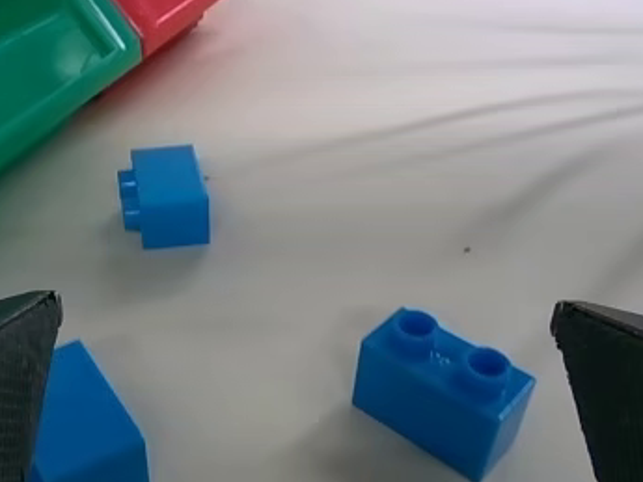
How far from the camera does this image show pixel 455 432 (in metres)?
0.146

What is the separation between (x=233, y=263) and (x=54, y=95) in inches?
2.90

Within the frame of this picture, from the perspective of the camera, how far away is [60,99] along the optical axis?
0.700ft

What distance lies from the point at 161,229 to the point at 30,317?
11.3cm

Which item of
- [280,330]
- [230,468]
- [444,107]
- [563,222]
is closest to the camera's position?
[230,468]

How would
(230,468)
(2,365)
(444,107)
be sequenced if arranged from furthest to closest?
(444,107) → (230,468) → (2,365)

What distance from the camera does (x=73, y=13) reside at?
9.19 inches

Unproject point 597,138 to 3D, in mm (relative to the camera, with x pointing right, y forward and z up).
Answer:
(98, 274, 36)

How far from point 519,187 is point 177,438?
14.4cm

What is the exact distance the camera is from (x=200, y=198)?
20.0 cm

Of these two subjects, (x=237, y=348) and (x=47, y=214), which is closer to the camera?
(x=237, y=348)

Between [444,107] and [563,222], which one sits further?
[444,107]

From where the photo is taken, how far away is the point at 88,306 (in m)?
0.182

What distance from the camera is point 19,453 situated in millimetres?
82

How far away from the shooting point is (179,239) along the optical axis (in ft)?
0.670

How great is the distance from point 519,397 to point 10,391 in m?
0.098

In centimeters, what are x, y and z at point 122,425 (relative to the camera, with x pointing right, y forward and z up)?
(-3.7, 13.3, -3.5)

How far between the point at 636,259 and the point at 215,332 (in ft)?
0.397

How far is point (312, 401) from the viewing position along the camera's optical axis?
0.162 meters

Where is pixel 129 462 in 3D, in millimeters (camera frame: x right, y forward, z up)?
(-35, 131, -41)

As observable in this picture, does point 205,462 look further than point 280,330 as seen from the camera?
No

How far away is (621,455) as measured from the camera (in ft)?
0.288

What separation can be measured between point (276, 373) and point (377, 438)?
0.092ft
